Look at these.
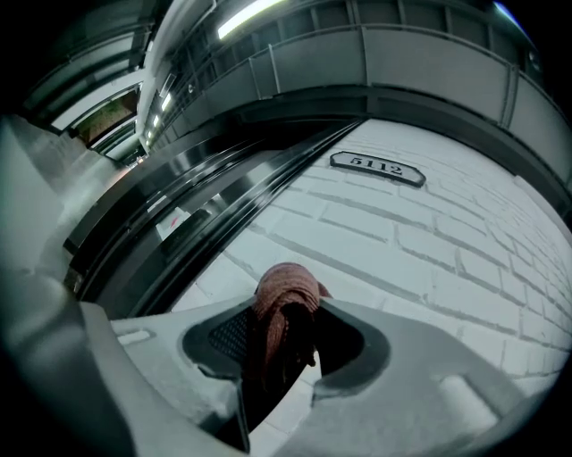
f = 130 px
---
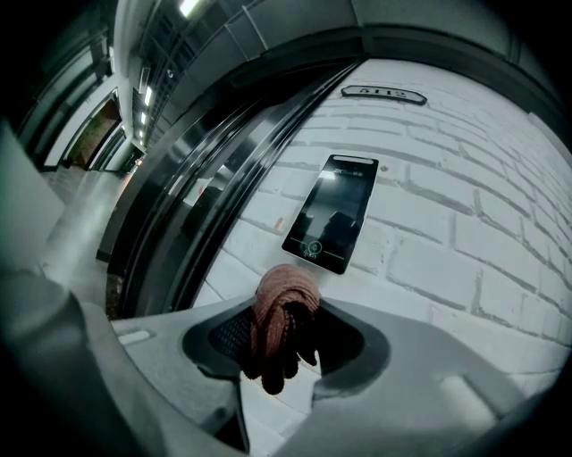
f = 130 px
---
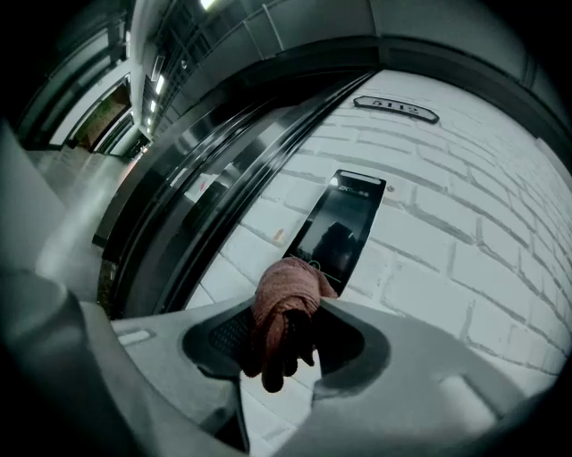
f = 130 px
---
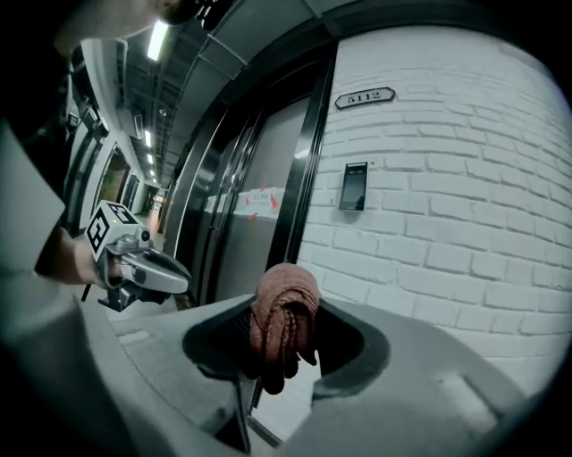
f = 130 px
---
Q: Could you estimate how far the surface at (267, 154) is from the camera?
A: 103.8 cm.
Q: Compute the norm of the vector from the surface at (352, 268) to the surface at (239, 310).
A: 34.3 cm.
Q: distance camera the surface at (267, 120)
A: 122.5 cm.
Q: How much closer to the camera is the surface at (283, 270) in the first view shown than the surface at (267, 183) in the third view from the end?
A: 14.7 cm.
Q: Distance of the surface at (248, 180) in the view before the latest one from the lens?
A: 22.7 cm.
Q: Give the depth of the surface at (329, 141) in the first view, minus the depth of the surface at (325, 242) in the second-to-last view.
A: 29.9 cm.
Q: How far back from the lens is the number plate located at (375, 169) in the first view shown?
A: 29.7 cm.
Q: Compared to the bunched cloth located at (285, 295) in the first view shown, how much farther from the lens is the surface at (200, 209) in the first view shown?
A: 15.9 cm.
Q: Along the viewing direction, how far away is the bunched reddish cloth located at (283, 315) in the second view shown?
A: 7.5 cm.
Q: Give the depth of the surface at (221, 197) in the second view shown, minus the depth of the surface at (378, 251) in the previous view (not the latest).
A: 7.2 cm.
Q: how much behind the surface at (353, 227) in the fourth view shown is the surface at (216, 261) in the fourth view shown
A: 74.3 cm.
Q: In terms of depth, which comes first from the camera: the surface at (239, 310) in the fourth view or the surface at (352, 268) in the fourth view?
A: The surface at (239, 310) in the fourth view.
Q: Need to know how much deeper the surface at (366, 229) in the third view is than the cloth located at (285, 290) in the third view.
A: 5.4 cm.
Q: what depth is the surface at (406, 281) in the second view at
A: 11.1 cm.
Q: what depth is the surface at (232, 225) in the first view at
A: 22.4 cm.
